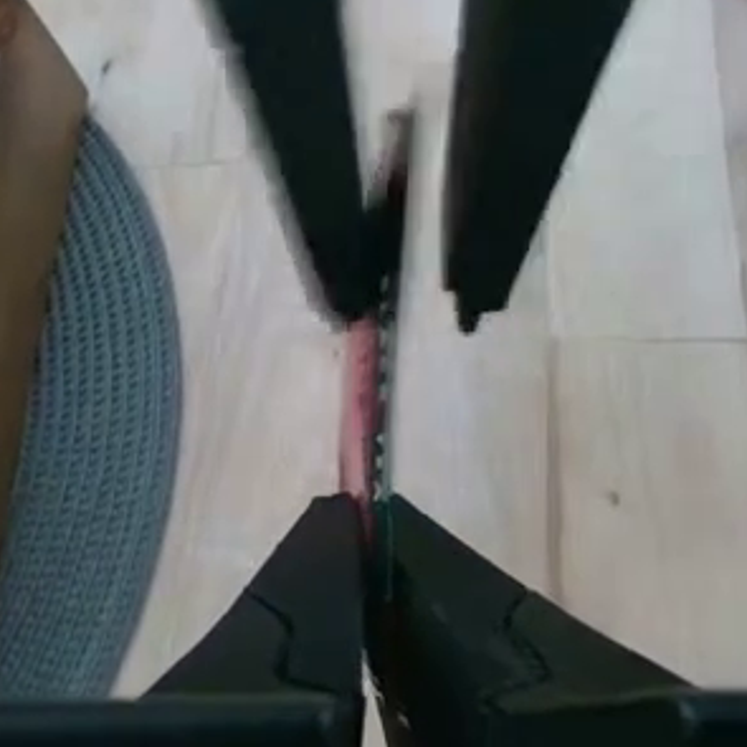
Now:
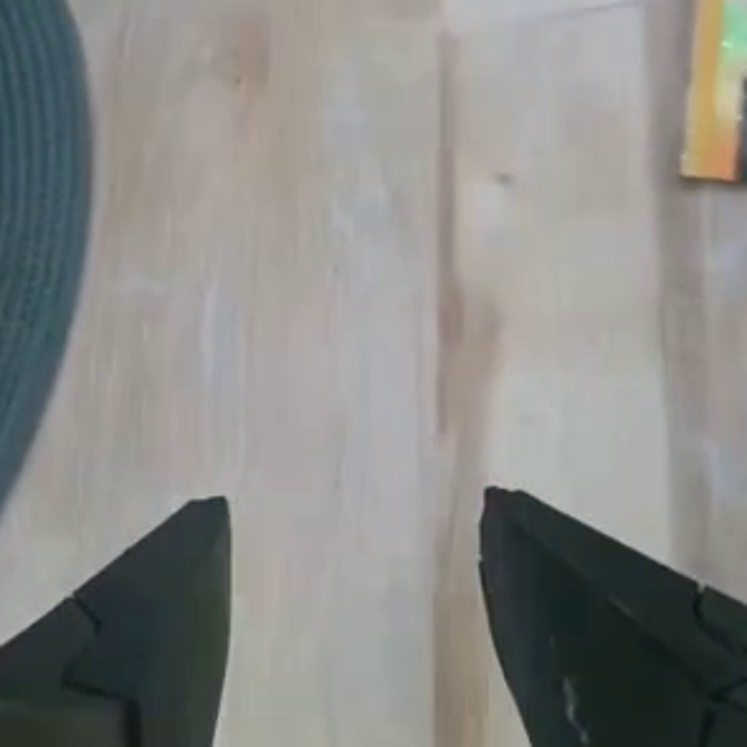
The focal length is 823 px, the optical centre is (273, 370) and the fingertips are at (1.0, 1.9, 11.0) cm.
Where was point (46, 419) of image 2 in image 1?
[116, 689]
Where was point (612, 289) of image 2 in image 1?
[730, 631]
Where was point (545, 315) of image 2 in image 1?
[661, 646]
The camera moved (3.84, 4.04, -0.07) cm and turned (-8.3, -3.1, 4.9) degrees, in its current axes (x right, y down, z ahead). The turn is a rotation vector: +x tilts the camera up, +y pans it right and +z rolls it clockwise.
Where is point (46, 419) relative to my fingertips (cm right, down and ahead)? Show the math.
In image 1: (116, 689)
Lens distortion: small
Without the rotation = (116, 689) rotated by (8.3, 3.1, -4.9) degrees = (189, 566)
Disparity in y = 566 - 419 = 147 px
Pixels from centre = 566 - 370 = 196 px
Depth = (focal length * move down - pixels from centre * move ahead) / disparity = (823 * 4.04 - 196 * (-0.07)) / 147 = (3324.92 - (-13.72)) / 147 = 3338.64 / 147 = 22.7 cm
Right of the camera = (x - centre x) * depth / focal length = (46 - 273) * 22.7 / 823 = -6.3 cm
Down from the camera = (y - centre y) * depth / focal length = (419 - 370) * 22.7 / 823 = 1.4 cm
Offset = (right, down, depth) - fingertips = (-6.3, 1.4, 22.7) - (1.0, 1.9, 11.0) = (-7.3, -0.5, 11.7) cm
Between the fingers? no
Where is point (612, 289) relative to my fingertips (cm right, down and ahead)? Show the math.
In image 1: (730, 631)
Lens distortion: small
Without the rotation = (730, 631) rotated by (8.3, 3.1, -4.9) degrees = (790, 470)
Disparity in y = 470 - 289 = 181 px
Pixels from centre = 470 - 370 = 100 px
Depth = (focal length * move down - pixels from centre * move ahead) / disparity = (823 * 4.04 - 100 * (-0.07)) / 181 = (3324.92 - (-7)) / 181 = 3331.92 / 181 = 18.4 cm
Right of the camera = (x - centre x) * depth / focal length = (612 - 273) * 18.4 / 823 = 7.6 cm
Down from the camera = (y - centre y) * depth / focal length = (289 - 370) * 18.4 / 823 = -1.8 cm
Offset = (right, down, depth) - fingertips = (7.6, -1.8, 18.4) - (1.0, 1.9, 11.0) = (6.6, -3.7, 7.4) cm
Between the fingers? no
